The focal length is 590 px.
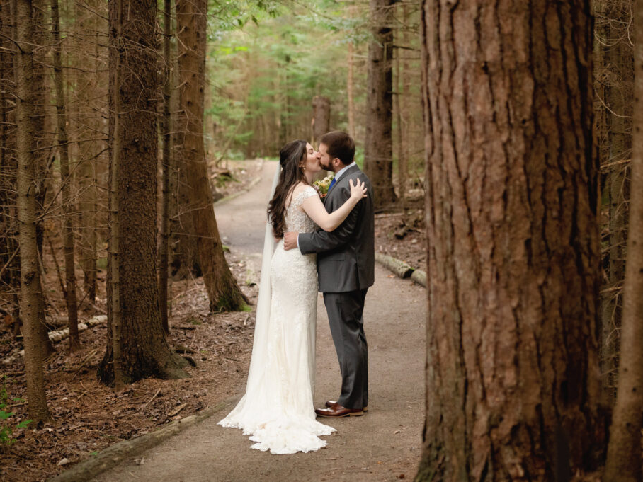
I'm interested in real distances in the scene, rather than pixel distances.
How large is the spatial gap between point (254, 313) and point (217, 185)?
719 inches

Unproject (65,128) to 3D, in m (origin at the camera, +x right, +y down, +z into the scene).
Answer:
(-3.42, -1.50, 7.85)

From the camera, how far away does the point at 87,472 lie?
439 cm

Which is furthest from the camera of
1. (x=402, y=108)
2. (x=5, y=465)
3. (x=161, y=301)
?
(x=402, y=108)

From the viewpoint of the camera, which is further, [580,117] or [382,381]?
[382,381]

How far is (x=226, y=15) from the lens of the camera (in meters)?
11.0

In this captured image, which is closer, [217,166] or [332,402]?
[332,402]

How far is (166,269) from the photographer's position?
802cm

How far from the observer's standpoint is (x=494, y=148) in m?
2.65

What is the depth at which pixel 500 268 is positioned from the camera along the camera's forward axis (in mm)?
2684

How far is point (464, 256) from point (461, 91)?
769mm

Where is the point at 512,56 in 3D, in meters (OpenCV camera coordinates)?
(0.85, -0.82, 2.60)

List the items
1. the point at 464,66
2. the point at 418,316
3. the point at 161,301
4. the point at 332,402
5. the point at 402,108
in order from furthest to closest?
the point at 402,108
the point at 418,316
the point at 161,301
the point at 332,402
the point at 464,66

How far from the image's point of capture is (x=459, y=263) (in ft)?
9.14

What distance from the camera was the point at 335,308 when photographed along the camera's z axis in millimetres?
5440

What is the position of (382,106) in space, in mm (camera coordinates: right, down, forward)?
(1656, -3681, 16000)

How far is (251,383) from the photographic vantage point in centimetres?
555

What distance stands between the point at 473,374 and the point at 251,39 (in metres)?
34.3

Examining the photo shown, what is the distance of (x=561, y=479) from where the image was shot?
2776 millimetres

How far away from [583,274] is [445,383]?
85 centimetres

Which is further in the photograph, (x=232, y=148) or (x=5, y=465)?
(x=232, y=148)

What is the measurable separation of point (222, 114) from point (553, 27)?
37032mm

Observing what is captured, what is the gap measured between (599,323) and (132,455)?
372cm
